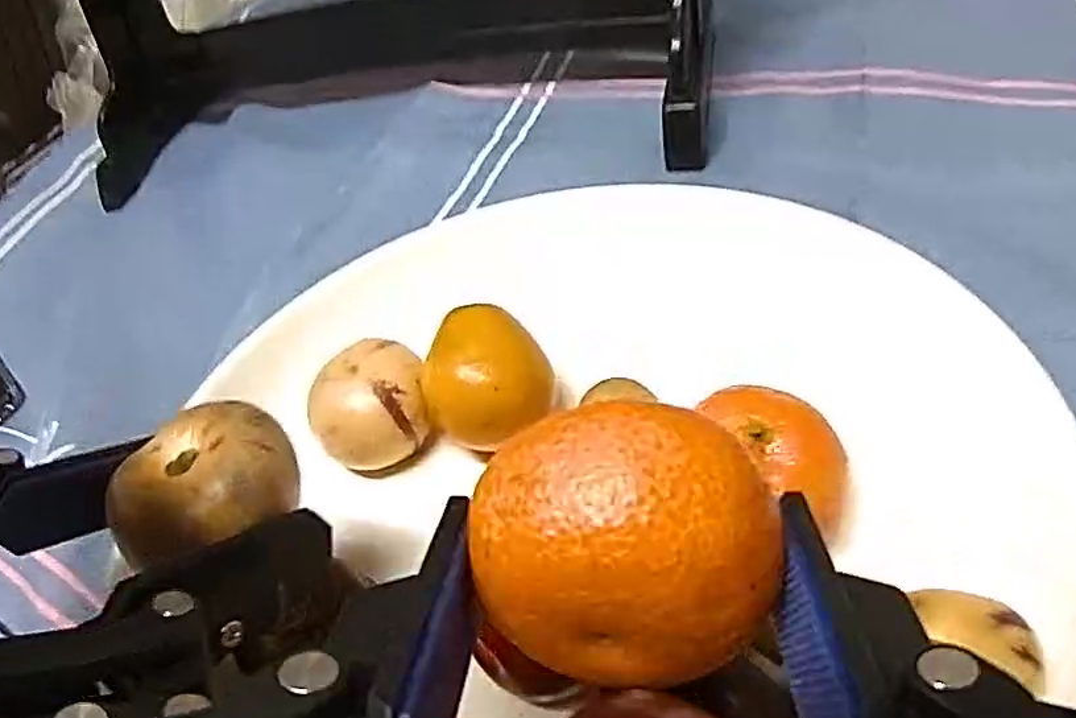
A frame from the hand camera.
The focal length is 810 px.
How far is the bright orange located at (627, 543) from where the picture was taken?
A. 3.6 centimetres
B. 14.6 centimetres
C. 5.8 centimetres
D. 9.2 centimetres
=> D. 9.2 centimetres
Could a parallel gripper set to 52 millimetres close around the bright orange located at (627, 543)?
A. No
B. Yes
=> B. Yes
